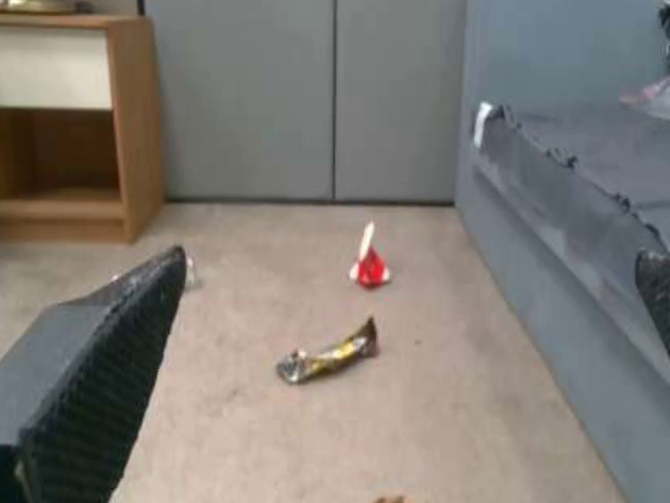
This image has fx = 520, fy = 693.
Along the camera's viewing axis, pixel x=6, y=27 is 127 cm out.
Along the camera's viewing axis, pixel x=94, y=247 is 142 cm out.
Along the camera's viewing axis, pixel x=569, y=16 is 139 cm out.
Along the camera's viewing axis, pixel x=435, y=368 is 97 cm out.
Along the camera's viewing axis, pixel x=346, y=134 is 168 cm out.
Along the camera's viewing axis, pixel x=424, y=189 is 173 cm out.
